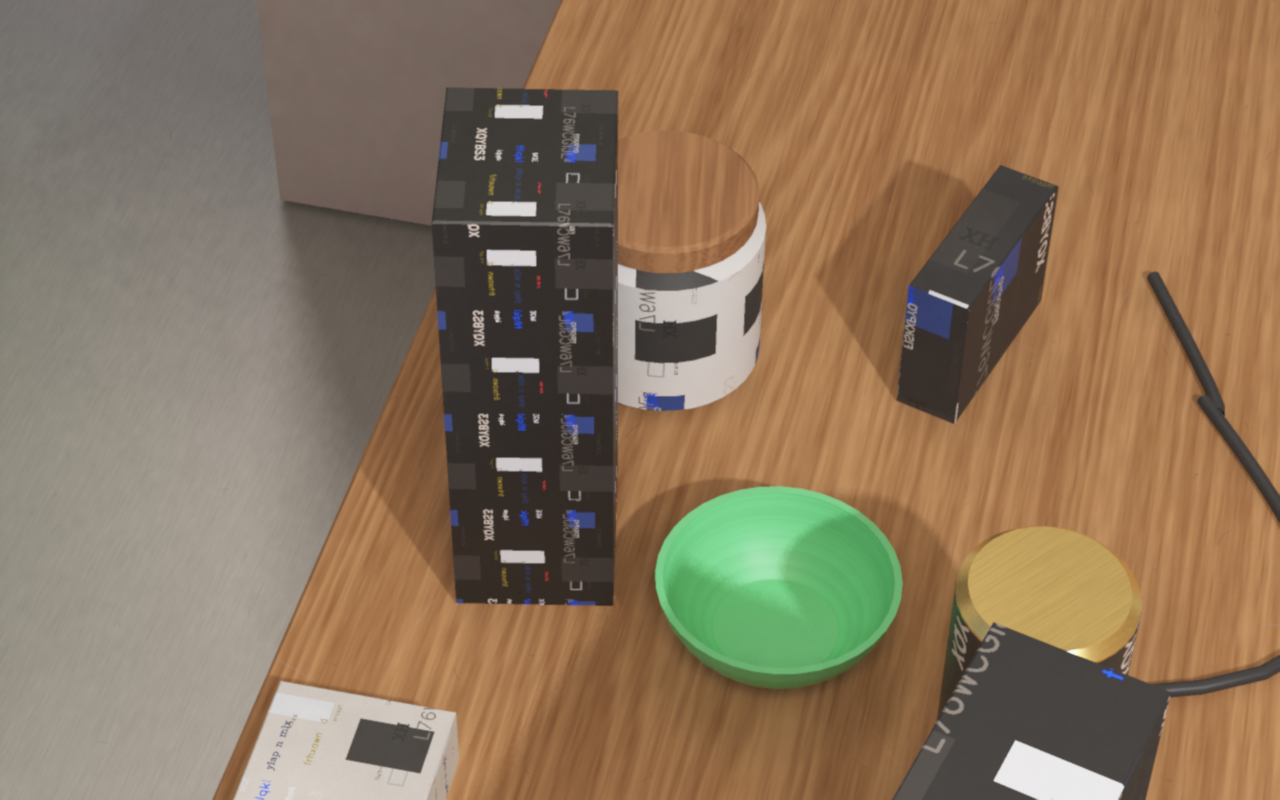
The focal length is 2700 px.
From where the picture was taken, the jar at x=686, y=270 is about 112.4 cm away.
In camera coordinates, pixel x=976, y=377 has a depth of 118.4 cm.
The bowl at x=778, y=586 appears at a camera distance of 111.0 cm.
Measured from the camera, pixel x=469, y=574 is 109.4 cm away.
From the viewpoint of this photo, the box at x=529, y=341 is 99.9 cm away.
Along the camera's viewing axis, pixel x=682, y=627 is 105.4 cm out.
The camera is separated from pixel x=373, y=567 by 112.1 cm.
